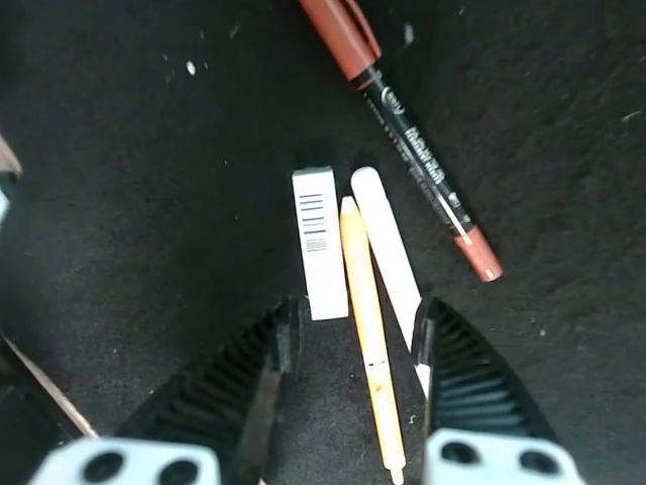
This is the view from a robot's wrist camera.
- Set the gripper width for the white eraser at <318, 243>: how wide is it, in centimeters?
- Approximately 1.6 centimeters.
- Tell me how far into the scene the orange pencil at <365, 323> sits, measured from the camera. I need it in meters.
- Roughly 0.202 meters.
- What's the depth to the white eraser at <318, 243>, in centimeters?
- The camera is 18.9 centimeters from the white eraser at <318, 243>.
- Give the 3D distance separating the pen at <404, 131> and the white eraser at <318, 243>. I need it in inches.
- Around 2.2 inches, point to point.
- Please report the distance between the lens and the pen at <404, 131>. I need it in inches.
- The depth is 7.0 inches.
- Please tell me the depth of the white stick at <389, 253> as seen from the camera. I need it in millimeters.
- Roughly 194 millimeters from the viewpoint.
